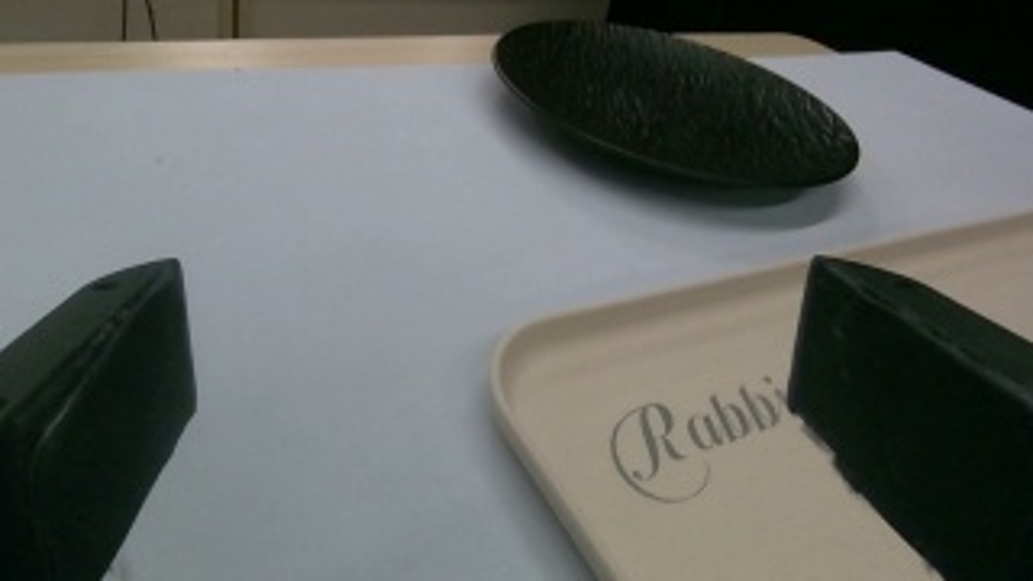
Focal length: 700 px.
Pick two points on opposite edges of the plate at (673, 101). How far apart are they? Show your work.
Actual size ≈ 20.1 cm
Edge pixels: (494, 47), (855, 168)
Size in pixels = √((855 − 494)² + (168 − 47)²) = 381 px
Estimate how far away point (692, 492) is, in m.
0.19
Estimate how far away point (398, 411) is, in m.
0.20
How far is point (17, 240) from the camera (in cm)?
24.0
